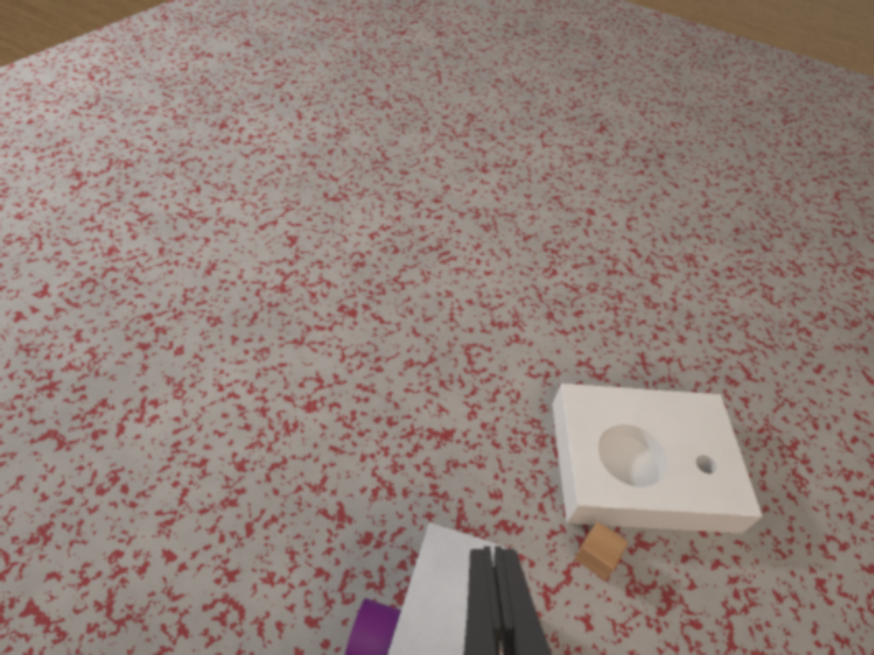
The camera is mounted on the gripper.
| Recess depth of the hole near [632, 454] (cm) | 1.4 |
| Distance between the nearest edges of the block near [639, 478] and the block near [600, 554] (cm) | 0.6 |
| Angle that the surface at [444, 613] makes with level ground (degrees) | 0 |
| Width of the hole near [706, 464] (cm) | 1.3 |
